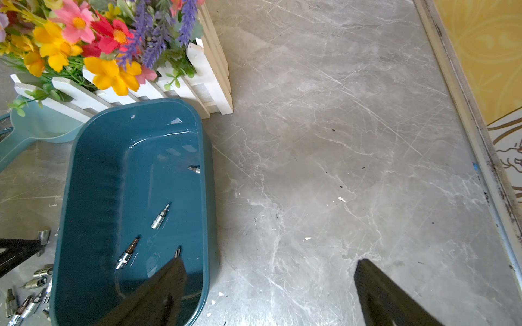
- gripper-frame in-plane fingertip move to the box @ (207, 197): left: 0.068 m; down: 0.035 m
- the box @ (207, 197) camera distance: 0.204 m
